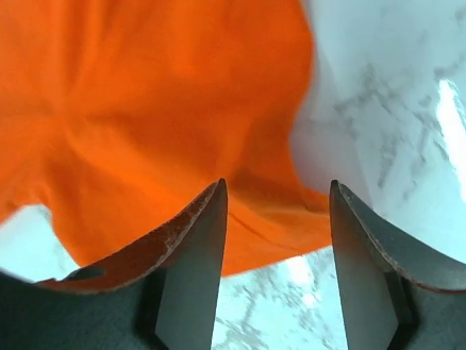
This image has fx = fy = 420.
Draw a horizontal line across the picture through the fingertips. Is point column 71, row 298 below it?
yes

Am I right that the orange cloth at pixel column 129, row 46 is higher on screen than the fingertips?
yes

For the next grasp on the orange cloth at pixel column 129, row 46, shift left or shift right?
left

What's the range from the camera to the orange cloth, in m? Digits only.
0.192

